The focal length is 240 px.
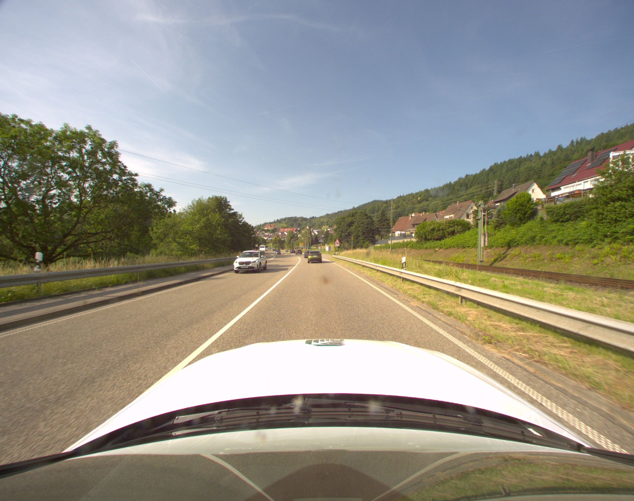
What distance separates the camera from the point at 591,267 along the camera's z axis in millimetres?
17989

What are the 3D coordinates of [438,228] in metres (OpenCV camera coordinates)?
(25.10, -4.32, 50.64)

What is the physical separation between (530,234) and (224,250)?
123ft

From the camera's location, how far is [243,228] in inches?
2297

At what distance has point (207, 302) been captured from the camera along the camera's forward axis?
7.30 meters

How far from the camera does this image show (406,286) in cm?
841

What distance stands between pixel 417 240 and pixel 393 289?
6012 centimetres

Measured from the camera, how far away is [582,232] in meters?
22.0

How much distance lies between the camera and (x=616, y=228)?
18790 mm

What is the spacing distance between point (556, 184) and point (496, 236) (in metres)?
19.8

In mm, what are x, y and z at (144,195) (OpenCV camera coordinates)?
(-14811, -4418, 19811)

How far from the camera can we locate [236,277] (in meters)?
14.2

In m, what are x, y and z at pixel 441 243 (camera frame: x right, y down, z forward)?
(24.46, -1.10, 48.31)

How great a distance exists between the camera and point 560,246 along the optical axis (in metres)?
23.4

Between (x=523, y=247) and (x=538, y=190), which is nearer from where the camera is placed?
(x=523, y=247)

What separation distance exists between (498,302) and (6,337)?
9.18 m

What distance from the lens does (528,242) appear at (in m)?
27.6

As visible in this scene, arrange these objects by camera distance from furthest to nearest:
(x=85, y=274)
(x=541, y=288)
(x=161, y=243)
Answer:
(x=161, y=243) → (x=85, y=274) → (x=541, y=288)

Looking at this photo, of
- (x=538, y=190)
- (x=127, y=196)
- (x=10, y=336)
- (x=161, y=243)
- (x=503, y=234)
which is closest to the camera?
(x=10, y=336)

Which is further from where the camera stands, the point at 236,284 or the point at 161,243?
the point at 161,243

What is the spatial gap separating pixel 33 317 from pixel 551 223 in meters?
41.7

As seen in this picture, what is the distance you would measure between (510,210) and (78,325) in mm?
43047

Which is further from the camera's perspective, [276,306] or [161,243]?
[161,243]
